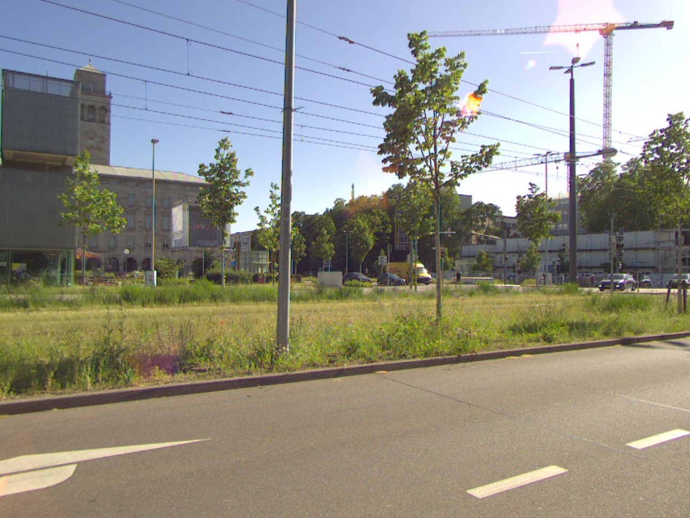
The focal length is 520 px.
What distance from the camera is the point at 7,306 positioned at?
12953mm

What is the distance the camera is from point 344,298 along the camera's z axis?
19763mm

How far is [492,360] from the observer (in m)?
8.08

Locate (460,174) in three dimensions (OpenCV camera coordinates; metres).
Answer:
(2.28, -1.63, 10.86)

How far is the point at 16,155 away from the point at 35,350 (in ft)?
110

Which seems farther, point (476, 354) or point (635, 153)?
point (635, 153)

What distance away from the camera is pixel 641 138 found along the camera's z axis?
56.4 ft

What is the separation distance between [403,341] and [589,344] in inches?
154

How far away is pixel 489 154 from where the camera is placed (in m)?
10.9

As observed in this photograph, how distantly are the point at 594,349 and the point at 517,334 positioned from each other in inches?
49.4

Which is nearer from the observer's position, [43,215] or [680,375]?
[680,375]

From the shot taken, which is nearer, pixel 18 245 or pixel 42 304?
pixel 42 304

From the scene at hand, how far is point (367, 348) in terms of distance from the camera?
27.9 ft

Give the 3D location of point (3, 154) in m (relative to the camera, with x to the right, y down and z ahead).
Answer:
(-23.06, -6.83, 33.16)

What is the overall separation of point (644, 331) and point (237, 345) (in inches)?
343

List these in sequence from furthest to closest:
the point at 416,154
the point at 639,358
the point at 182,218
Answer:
the point at 182,218
the point at 416,154
the point at 639,358

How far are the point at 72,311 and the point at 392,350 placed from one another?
7.94 metres

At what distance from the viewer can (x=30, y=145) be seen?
104 ft

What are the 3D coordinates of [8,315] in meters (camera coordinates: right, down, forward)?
(-7.22, 1.17, 10.52)

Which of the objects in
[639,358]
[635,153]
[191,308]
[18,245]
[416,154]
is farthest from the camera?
[18,245]

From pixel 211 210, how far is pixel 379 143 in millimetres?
10719

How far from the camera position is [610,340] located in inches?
427

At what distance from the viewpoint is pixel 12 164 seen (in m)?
33.9
